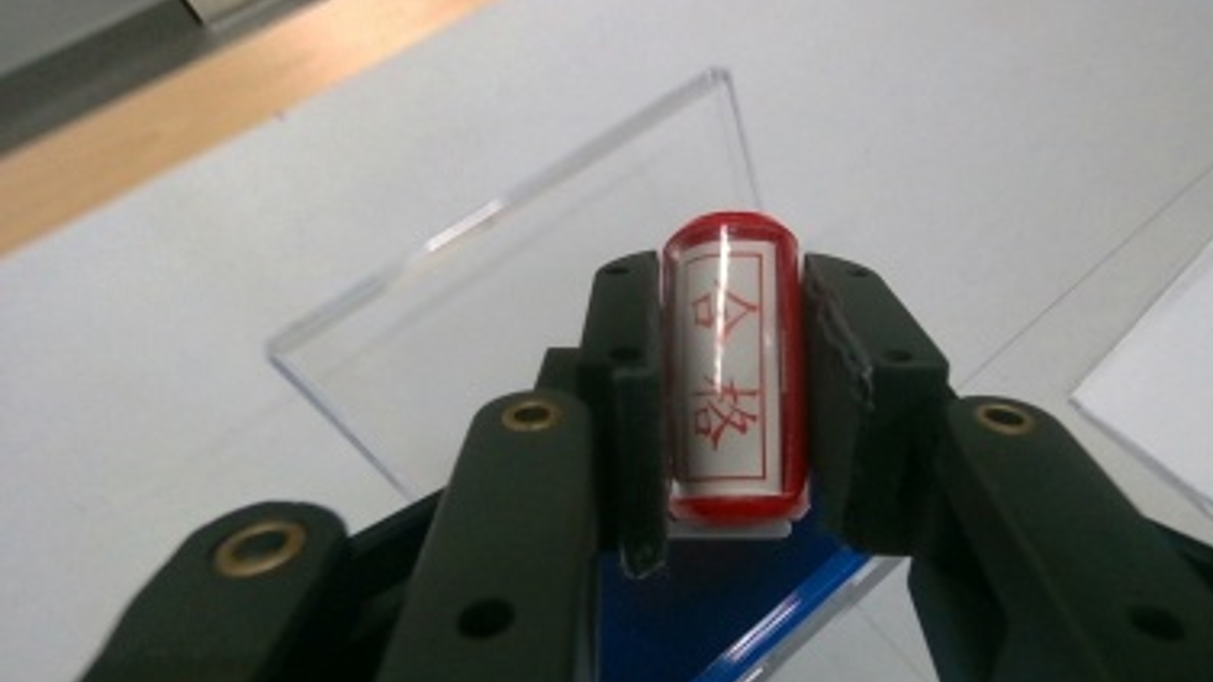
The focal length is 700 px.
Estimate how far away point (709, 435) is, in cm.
10.2
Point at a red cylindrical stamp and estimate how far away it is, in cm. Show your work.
Pixel: (731, 255)
Opposite edges: (729, 213), (739, 522)
Size in the image = sqrt((739 - 729)**2 + (522 - 213)**2) = 309 px
Real size ~ 4.7 cm
Distance from the camera = focal length * real size / size in the image = 700 * 4.7 / 309 = 10.6 cm
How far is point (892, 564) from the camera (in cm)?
21.7
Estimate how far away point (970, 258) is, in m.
0.267
